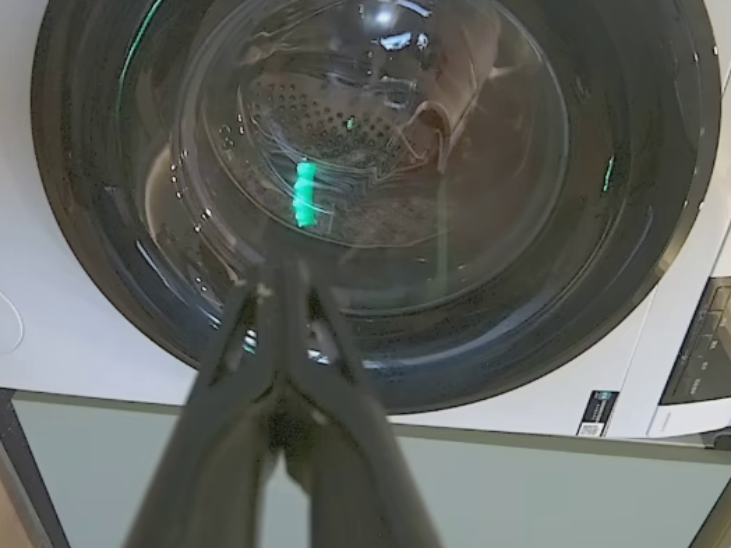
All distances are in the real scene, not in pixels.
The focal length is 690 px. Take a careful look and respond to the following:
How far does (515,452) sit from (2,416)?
0.58 metres

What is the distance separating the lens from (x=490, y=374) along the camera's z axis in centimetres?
61.0

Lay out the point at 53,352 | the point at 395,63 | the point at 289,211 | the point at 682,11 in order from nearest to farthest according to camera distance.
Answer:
the point at 682,11 < the point at 395,63 < the point at 289,211 < the point at 53,352

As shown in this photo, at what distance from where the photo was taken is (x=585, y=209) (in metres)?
0.53

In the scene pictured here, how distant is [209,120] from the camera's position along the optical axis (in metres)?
0.51

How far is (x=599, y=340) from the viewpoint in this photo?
22.88 inches

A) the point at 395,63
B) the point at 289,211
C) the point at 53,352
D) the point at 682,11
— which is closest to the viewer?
the point at 682,11

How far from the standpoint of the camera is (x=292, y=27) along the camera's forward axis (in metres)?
0.47

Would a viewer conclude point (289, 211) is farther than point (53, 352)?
No

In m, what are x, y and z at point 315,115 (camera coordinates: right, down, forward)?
(-0.038, -0.122, 0.516)

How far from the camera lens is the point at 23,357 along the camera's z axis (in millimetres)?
696

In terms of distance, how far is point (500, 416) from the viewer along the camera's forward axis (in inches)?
27.12

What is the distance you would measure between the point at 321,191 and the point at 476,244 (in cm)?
13.3

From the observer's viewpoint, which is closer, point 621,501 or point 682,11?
point 682,11

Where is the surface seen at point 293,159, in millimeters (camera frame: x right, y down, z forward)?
(-58, -91, 541)

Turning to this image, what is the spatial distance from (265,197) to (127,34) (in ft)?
0.58

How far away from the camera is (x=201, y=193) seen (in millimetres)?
543

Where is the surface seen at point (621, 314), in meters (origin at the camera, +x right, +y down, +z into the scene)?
(0.198, 0.030, 0.563)

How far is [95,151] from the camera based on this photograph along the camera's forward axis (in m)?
0.49

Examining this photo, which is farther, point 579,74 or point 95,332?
point 95,332

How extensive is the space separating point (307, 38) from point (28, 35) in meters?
0.20

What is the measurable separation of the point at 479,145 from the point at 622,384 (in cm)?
27.5

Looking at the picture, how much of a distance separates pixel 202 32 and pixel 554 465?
561 millimetres
